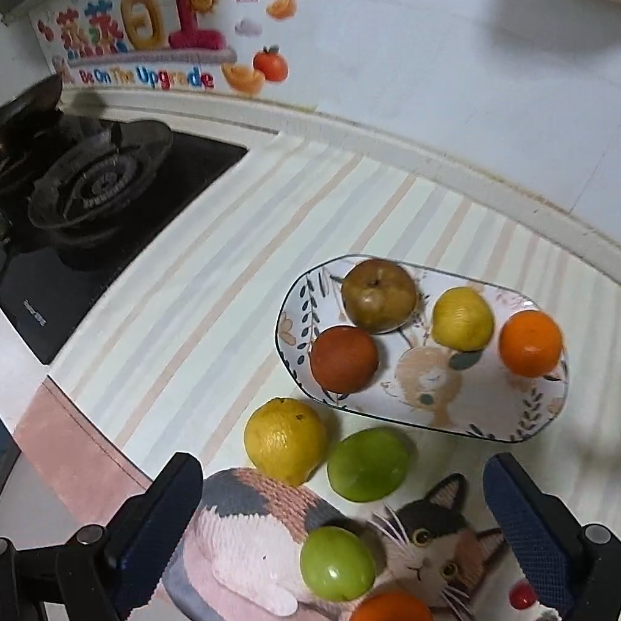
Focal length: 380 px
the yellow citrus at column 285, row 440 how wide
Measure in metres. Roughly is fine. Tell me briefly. Close to 0.06 m.
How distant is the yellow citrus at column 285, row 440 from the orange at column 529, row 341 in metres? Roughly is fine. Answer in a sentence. They're about 0.22 m apart.
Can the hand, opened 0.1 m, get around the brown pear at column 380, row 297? Yes.
